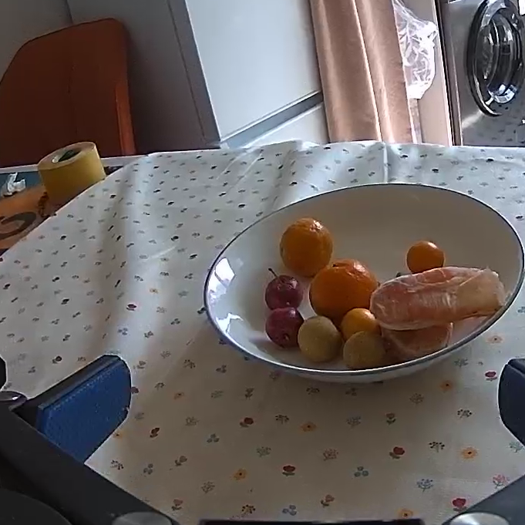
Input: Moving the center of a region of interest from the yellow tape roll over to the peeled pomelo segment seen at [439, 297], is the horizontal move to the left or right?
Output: right
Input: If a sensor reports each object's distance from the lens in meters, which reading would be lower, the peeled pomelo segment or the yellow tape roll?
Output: the peeled pomelo segment
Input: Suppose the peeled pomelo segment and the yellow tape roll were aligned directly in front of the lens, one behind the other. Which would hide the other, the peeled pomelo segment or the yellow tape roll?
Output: the peeled pomelo segment
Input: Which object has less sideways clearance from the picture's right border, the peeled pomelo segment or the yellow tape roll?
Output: the peeled pomelo segment
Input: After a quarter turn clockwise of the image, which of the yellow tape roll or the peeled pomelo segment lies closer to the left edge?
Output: the peeled pomelo segment
